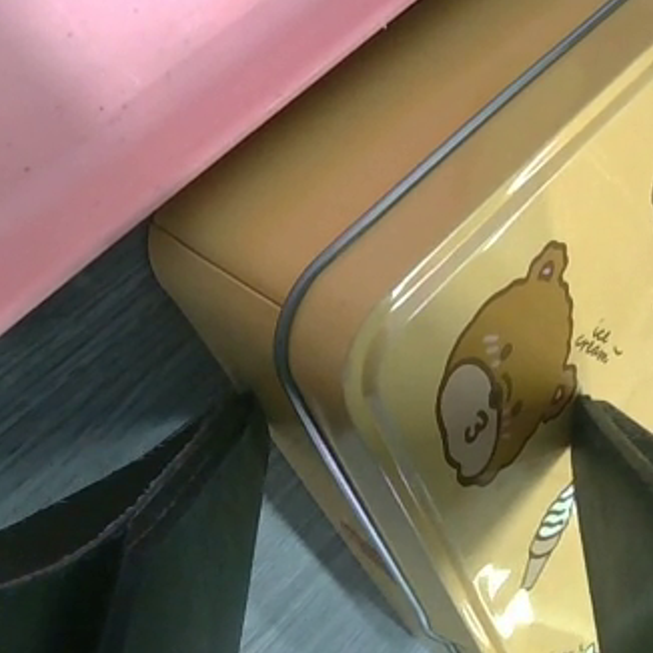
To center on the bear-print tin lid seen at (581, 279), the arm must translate right.
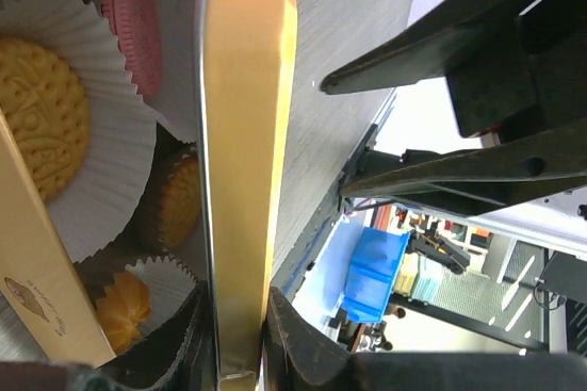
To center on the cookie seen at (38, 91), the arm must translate left.
